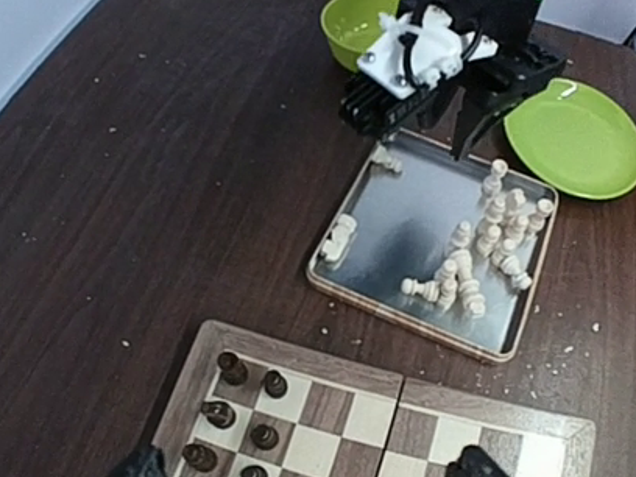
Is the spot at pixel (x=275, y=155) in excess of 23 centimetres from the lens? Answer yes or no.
Yes.
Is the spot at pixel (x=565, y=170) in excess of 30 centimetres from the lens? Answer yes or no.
Yes.
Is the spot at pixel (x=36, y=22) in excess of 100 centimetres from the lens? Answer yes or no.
No.
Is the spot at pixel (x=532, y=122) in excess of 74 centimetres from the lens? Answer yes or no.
No.
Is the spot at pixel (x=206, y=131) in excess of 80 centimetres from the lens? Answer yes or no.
No.
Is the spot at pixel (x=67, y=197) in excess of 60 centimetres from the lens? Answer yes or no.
No.
